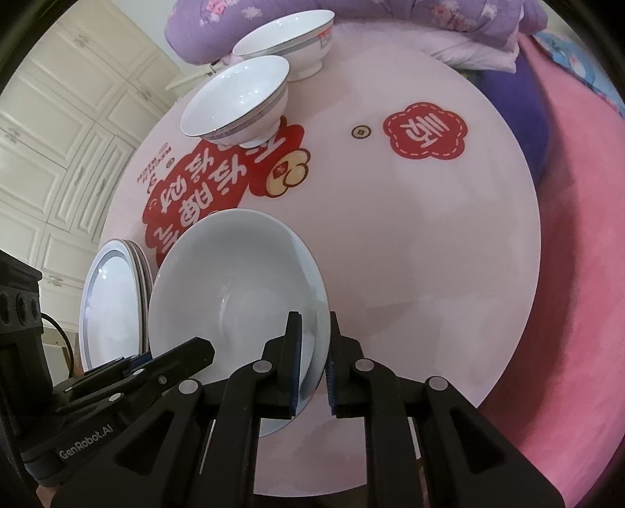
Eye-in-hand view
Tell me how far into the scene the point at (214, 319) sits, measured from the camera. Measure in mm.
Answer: 149 mm
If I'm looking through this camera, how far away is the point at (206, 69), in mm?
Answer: 869 mm
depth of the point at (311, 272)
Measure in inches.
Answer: 3.8 in
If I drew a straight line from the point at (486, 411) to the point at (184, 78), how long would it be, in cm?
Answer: 164.3 cm
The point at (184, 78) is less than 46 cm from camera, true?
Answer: No
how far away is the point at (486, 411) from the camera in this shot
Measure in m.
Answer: 0.093 m
